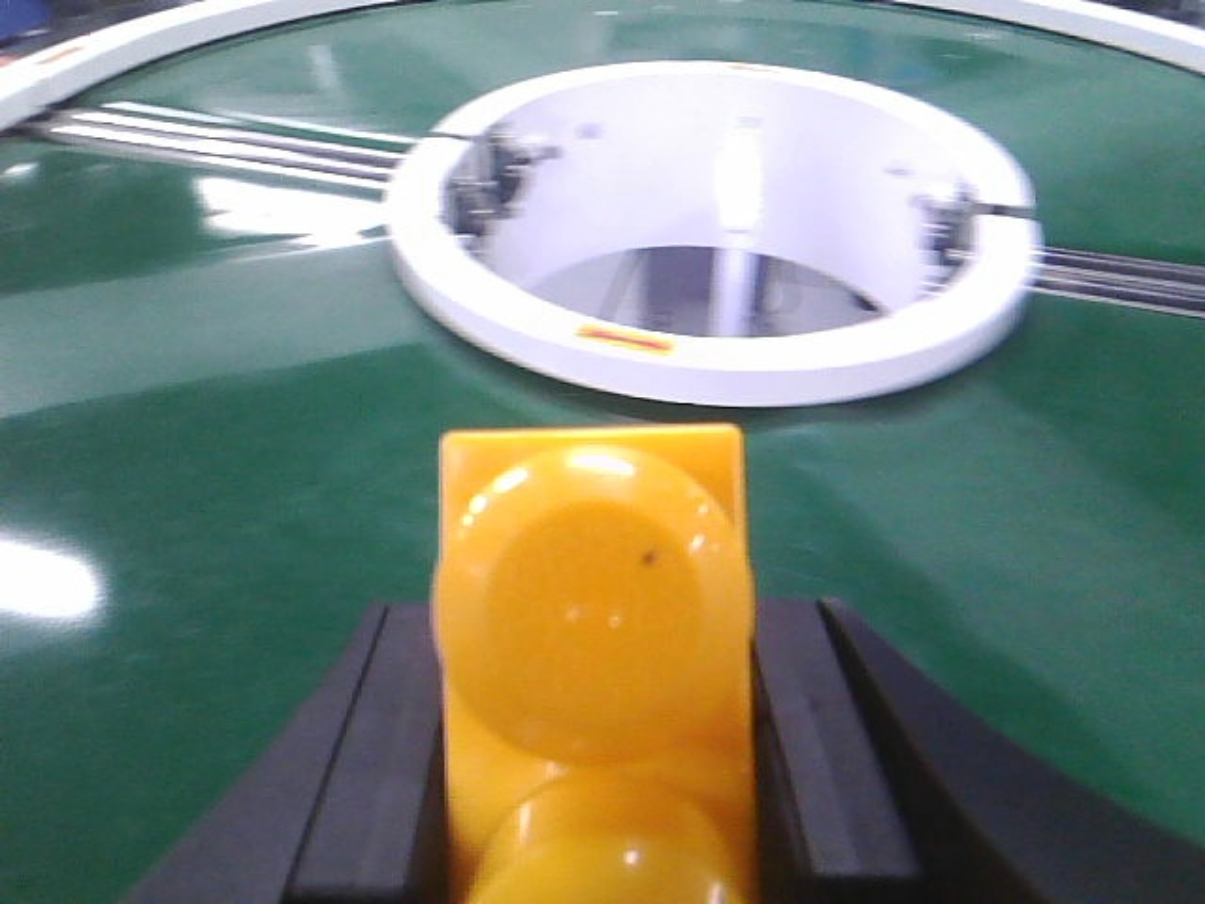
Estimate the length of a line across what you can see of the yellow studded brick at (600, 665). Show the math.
Real size ≈ 3.3 cm
Endpoints: (442, 667), (754, 664)
Size in pixels = √((754 - 442)² + (667 - 664)²) = 312 px
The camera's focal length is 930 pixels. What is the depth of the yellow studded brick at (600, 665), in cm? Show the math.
Depth = focal length × real size / size in pixels = 930 × 3.3 / 312 = 9.8 cm
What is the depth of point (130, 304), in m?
0.77
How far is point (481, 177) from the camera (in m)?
0.97
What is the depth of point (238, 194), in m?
0.94
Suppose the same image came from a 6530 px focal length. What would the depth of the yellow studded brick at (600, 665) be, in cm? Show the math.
Depth = focal length × real size / size in pixels = 6530 × 3.3 / 312 = 69.1 cm
